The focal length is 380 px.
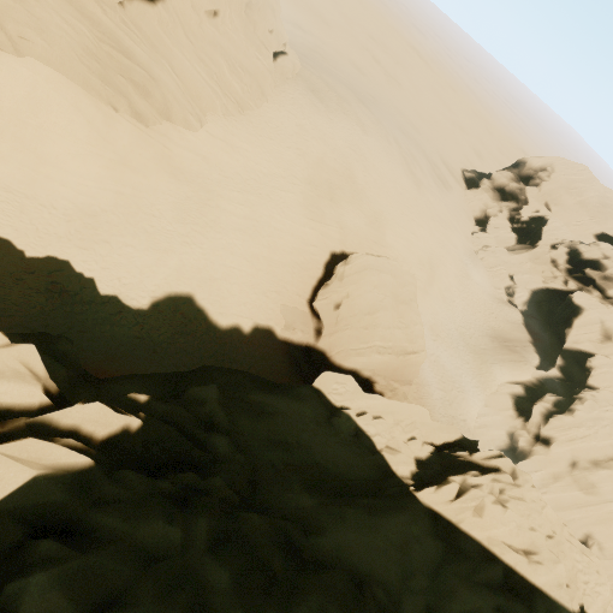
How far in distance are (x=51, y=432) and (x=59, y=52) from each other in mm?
21336

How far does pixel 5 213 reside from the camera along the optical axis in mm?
17859

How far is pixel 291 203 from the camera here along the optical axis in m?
29.3

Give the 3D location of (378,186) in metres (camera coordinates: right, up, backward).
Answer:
(7.20, 12.21, -39.02)

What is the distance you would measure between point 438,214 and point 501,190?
32.5 meters

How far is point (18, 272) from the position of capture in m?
17.5

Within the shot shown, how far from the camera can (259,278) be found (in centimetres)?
2562

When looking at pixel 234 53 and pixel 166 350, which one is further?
pixel 234 53

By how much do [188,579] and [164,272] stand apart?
59.3ft

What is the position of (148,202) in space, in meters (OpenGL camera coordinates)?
(-9.58, 6.31, -22.63)

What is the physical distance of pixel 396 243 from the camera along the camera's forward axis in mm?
37764

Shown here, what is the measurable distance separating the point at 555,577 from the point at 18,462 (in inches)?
602

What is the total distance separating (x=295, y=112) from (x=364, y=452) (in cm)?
3047

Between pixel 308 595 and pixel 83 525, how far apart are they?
495cm

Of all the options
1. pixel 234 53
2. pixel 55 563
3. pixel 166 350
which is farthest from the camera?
pixel 234 53

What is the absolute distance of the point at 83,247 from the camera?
64.8ft

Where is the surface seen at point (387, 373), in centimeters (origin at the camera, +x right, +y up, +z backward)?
(551, -452, -2685)

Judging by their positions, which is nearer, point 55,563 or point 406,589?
point 55,563

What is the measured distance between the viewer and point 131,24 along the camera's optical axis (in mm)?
21401

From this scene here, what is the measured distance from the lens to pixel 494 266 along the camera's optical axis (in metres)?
55.1

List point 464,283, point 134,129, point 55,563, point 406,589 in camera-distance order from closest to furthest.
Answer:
point 55,563, point 406,589, point 134,129, point 464,283

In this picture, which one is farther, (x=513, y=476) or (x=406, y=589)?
(x=513, y=476)

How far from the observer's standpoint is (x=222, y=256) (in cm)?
2438
